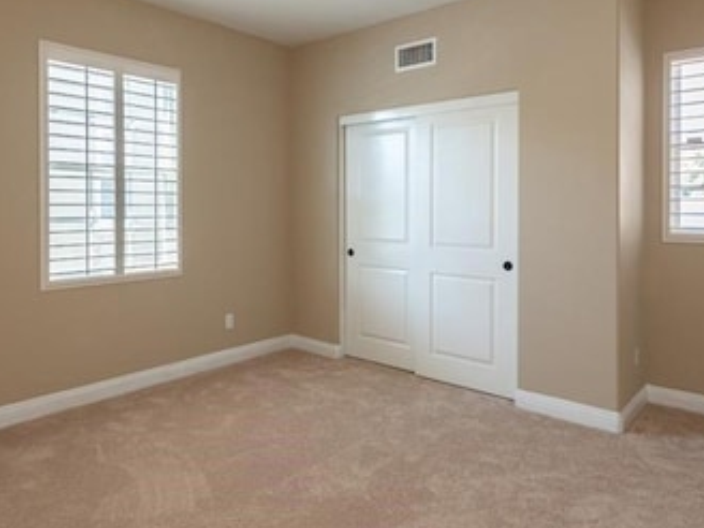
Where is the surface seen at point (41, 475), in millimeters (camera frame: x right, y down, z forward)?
(-1639, 1097, 2846)

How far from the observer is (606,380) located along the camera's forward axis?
379cm

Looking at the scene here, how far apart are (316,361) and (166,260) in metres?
1.66

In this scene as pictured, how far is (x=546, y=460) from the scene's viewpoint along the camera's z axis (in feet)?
11.0

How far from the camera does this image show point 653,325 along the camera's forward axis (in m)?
4.32

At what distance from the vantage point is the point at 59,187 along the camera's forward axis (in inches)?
141

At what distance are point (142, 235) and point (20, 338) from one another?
3.70 feet

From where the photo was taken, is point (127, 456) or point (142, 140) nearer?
point (127, 456)

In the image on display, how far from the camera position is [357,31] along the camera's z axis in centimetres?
481

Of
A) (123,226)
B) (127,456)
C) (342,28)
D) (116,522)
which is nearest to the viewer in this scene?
(116,522)

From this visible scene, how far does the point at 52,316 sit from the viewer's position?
11.9ft

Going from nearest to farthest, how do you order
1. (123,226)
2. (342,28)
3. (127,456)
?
(127,456), (123,226), (342,28)

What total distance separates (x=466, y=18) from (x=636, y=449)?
10.1 ft

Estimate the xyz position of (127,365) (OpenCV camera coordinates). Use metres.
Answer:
(-1.72, 0.76, 4.11)

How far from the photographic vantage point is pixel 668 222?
4.19m

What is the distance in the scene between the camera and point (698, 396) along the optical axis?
418cm

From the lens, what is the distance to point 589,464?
10.9ft

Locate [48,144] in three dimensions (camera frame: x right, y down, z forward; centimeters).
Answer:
(-207, -81, 348)

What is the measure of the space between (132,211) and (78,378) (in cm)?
126

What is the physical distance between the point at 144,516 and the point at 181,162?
2.72 m

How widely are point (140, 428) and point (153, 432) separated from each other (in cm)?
12

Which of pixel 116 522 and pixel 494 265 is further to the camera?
pixel 494 265
